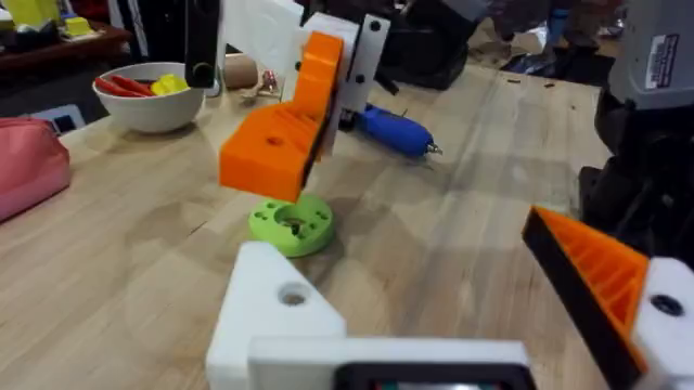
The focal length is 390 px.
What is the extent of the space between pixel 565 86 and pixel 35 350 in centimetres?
94.4

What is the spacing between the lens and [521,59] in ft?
3.39

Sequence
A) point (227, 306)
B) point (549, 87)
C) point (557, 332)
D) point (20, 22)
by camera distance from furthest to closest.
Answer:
point (20, 22), point (549, 87), point (557, 332), point (227, 306)

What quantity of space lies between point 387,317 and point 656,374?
236 mm

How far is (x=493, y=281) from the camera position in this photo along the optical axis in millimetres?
380

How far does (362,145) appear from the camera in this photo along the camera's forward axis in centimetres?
58.6

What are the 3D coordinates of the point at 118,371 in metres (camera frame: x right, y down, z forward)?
(-0.168, 0.128, 0.294)

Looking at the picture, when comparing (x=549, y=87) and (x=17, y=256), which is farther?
(x=549, y=87)

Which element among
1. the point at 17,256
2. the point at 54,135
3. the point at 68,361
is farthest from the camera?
the point at 54,135

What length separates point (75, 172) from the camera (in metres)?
0.50

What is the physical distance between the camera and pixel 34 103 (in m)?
2.01

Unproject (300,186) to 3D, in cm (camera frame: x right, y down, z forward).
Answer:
(-2.0, -0.6, 18.3)

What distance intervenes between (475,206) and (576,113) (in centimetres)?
38.8

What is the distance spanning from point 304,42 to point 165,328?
25.3cm

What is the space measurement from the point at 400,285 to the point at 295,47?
0.746 feet

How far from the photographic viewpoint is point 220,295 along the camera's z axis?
13.93 inches

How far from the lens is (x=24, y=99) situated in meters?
2.03

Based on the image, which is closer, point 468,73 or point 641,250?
point 641,250

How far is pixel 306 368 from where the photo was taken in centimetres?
10.5

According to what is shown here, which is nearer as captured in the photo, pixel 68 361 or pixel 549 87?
pixel 68 361

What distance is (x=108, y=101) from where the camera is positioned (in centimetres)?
53.2

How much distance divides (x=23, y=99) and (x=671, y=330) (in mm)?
2650

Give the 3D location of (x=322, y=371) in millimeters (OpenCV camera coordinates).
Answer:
(-6, 46, 106)
